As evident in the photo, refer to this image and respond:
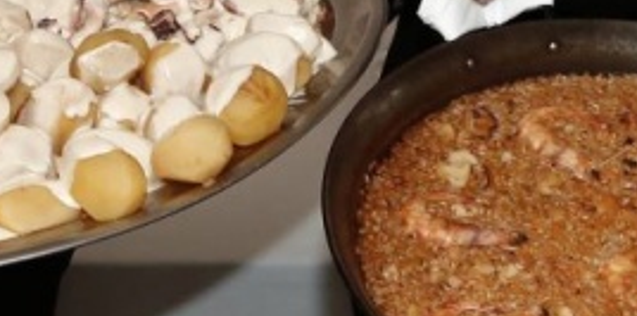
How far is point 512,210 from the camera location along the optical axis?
1.37 meters

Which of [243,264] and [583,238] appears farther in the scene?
[243,264]

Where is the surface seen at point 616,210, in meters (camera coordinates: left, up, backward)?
(-0.30, -0.05, -1.36)

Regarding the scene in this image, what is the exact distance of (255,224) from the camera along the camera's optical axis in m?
1.93

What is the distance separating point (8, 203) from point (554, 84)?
0.63m

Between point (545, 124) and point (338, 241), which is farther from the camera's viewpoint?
point (545, 124)

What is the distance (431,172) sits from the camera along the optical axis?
1399 mm

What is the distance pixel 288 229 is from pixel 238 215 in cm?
7

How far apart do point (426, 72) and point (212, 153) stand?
0.31 meters

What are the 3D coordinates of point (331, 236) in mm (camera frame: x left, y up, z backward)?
(-11, -69, -1183)

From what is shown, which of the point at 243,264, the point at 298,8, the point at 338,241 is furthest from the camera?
the point at 243,264

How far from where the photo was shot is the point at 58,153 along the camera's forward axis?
4.14ft

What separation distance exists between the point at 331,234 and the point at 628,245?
317mm

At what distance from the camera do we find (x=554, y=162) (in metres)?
1.42

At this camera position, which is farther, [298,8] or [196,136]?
[298,8]

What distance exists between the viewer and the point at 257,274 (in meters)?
1.90

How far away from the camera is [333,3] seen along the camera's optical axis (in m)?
1.51

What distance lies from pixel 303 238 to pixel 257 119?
68 cm

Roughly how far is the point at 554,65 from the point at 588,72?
4cm

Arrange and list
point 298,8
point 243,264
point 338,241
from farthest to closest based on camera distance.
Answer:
1. point 243,264
2. point 298,8
3. point 338,241

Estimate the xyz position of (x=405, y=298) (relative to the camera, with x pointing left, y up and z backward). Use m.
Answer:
(-0.08, -0.13, -1.26)

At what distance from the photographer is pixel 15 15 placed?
1362 mm

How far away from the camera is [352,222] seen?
1310 millimetres
